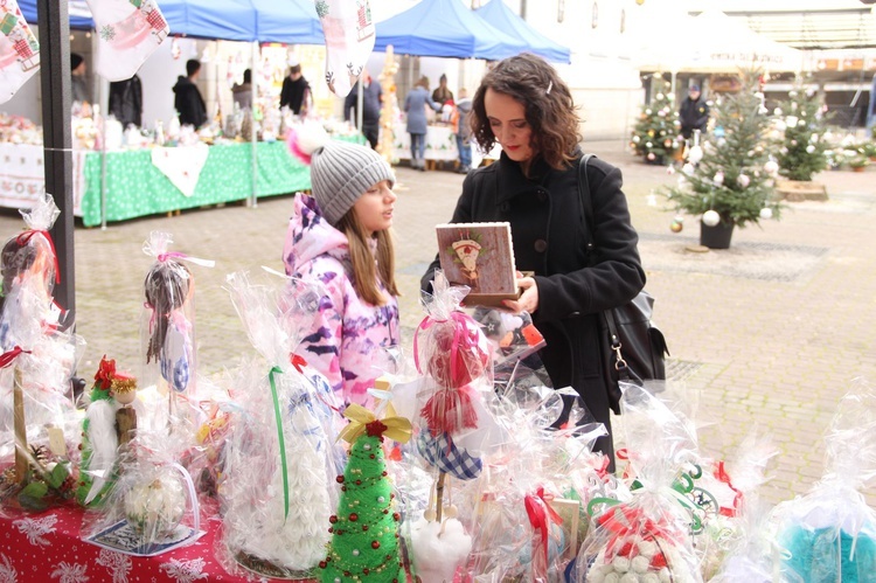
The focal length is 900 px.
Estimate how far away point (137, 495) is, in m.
2.125
